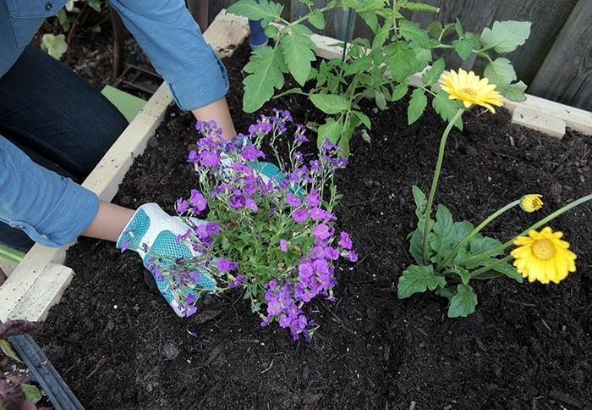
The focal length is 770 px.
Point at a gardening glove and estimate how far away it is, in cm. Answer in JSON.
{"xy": [161, 245], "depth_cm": 128.8}
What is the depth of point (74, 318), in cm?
127.9
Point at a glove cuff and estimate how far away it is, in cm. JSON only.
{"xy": [134, 230], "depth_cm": 130.4}
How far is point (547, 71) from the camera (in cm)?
162.2
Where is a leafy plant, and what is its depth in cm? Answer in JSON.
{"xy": [465, 241], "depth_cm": 115.7}
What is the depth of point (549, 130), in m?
1.493
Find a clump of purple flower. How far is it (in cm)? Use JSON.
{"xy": [263, 221], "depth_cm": 119.1}
